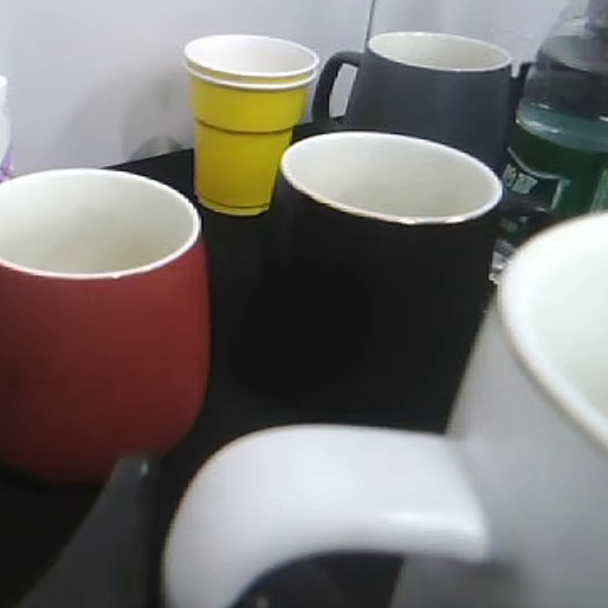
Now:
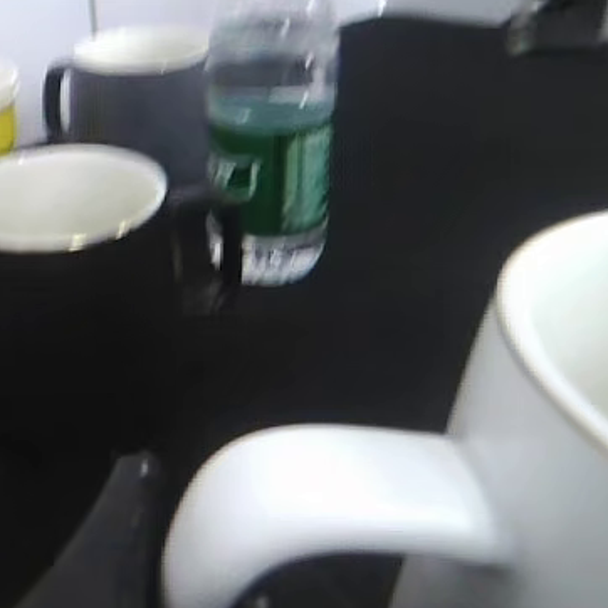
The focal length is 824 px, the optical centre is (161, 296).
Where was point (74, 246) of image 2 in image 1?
[408, 221]
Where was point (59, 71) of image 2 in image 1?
[337, 65]
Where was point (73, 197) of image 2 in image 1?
[386, 180]
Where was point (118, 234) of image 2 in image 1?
[451, 219]
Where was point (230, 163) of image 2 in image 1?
[531, 177]
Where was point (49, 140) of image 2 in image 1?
[313, 125]
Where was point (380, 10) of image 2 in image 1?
out of view
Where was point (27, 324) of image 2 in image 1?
[342, 288]
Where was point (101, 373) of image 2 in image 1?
[397, 349]
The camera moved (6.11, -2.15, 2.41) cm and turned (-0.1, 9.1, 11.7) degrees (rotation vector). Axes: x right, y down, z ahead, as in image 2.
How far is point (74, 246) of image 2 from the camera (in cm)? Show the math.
Match in image 1: (408, 221)
Lens distortion: small
Corrected for the turn = (408, 221) rotated by (0.1, -9.1, -11.7) degrees = (252, 188)
Parallax in x = 252 − 74 = 178 px
Pixels from centre = 252 − 161 = 91 px
Depth = (focal length × move right − pixels from centre × move ahead) / parallax = (824 × 6.11 − 91 × 2.41) / 178 = (5034.64 − 219.31) / 178 = 4815.33 / 178 = 27.1 cm
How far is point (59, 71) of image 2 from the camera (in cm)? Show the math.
Match in image 1: (337, 65)
Lens distortion: small
Corrected for the turn = (337, 65) rotated by (0.1, -9.1, -11.7) degrees = (155, 50)
Parallax in x = 155 − 59 = 96 px
Pixels from centre = 155 − 161 = -6 px
Depth = (focal length × move right − pixels from centre × move ahead) / parallax = (824 × 6.11 − (-6) × 2.41) / 96 = (5034.64 − (-14.46)) / 96 = 5049.1 / 96 = 52.6 cm
